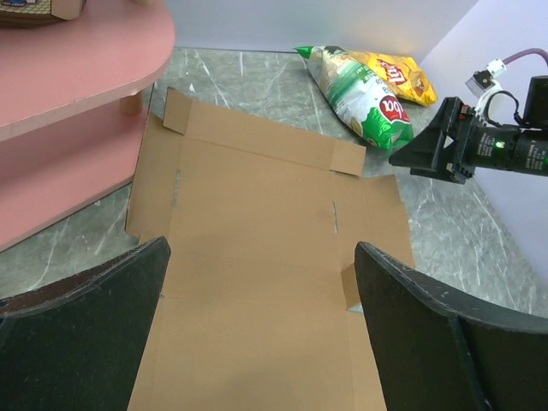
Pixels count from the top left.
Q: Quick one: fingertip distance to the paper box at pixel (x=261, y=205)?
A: I estimate 14.2 in.
